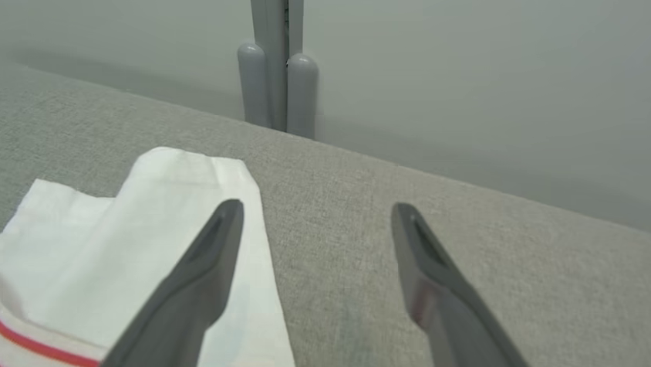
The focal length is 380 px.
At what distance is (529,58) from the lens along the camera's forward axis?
0.39 m

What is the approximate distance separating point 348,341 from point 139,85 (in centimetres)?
56.5

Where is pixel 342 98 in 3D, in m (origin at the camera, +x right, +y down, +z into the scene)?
(0.022, -0.115, 0.511)

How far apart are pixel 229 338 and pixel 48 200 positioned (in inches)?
4.74

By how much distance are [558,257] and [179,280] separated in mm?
207

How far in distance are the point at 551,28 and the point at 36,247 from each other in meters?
0.44

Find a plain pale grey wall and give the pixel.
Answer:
(563,34)

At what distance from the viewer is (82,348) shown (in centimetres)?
14.3

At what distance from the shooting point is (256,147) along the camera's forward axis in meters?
0.24

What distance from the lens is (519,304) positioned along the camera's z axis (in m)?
0.18

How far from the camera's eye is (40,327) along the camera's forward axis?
5.74 inches

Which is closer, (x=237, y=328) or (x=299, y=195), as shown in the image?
(x=237, y=328)

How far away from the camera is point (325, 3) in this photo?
1.364 ft

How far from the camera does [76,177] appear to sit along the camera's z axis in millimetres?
201

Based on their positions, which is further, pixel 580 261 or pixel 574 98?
pixel 574 98

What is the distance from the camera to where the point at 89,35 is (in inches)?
21.02

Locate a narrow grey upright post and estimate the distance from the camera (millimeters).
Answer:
(275, 11), 443 millimeters

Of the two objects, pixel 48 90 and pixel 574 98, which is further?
pixel 574 98

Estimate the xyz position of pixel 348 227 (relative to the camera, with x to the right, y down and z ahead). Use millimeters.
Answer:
(12, 23, 202)
